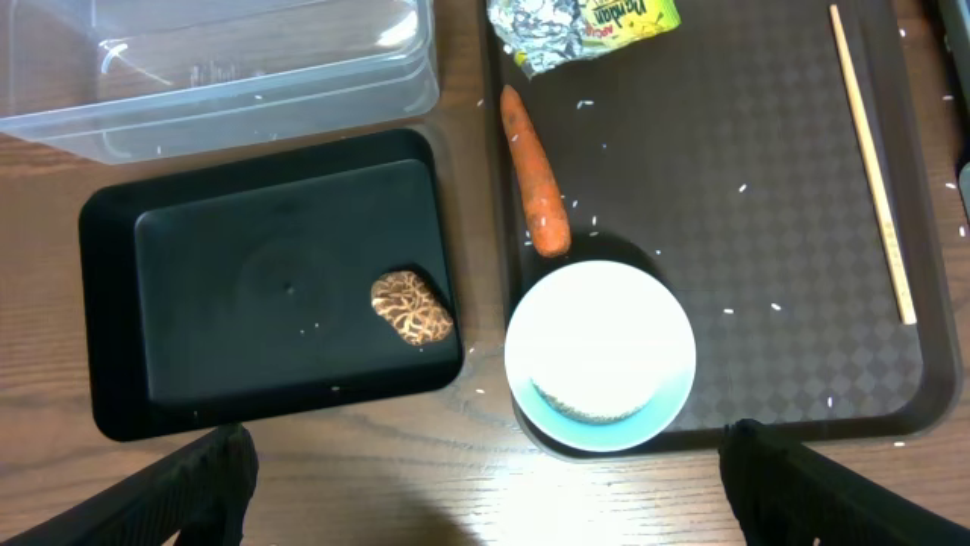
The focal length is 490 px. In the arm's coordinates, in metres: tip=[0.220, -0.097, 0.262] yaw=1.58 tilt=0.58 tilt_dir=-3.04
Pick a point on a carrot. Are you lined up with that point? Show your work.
Carrot: at (547, 220)
Where the gripper would land: (507, 369)
Error right in the picture ≈ 0.027 m
Error up in the picture ≈ 0.101 m
Picture right, in the arm's axes = (cos(yaw), sin(yaw)) = (cos(1.58), sin(1.58)) = (-0.009, 1.000)
Picture up, in the arm's axes = (-sin(yaw), cos(yaw)) = (-1.000, -0.009)
Move = error right * picture right + error up * picture up = 0.027 * (-0.009, 1.000) + 0.101 * (-1.000, -0.009) = (-0.101, 0.026) m
Target = tip + move = (0.220, -0.097) + (-0.101, 0.026) = (0.119, -0.071) m
Distance to move = sqrt((-0.101)^2 + 0.026^2) = 0.104 m
Lined up (within 0.02 m)? 0.104 >= 0.02, so no
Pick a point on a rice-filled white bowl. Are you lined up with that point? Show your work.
Rice-filled white bowl: at (600, 354)
Where the gripper would land: (507, 369)
Error right in the picture ≈ 0.064 m
Error up in the picture ≈ 0.008 m
Picture right, in the arm's axes = (cos(yaw), sin(yaw)) = (cos(1.58), sin(1.58)) = (-0.009, 1.000)
Picture up, in the arm's axes = (-sin(yaw), cos(yaw)) = (-1.000, -0.009)
Move = error right * picture right + error up * picture up = 0.064 * (-0.009, 1.000) + 0.008 * (-1.000, -0.009) = (-0.009, 0.064) m
Target = tip + move = (0.220, -0.097) + (-0.009, 0.064) = (0.211, -0.033) m
Distance to move = sqrt((-0.009)^2 + 0.064^2) = 0.065 m
Lined up (within 0.02 m)? 0.065 >= 0.02, so no
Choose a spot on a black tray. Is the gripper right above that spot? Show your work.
Black tray: at (237, 252)
Where the gripper would land: (507, 369)
Error right in the picture ≈ -0.215 m
Error up in the picture ≈ 0.084 m
Picture right, in the arm's axes = (cos(yaw), sin(yaw)) = (cos(1.58), sin(1.58)) = (-0.009, 1.000)
Picture up, in the arm's axes = (-sin(yaw), cos(yaw)) = (-1.000, -0.009)
Move = error right * picture right + error up * picture up = -0.215 * (-0.009, 1.000) + 0.084 * (-1.000, -0.009) = (-0.082, -0.216) m
Target = tip + move = (0.220, -0.097) + (-0.082, -0.216) = (0.138, -0.313) m
Distance to move = sqrt((-0.082)^2 + (-0.216)^2) = 0.231 m
Lined up (within 0.02 m)? 0.231 >= 0.02, so no
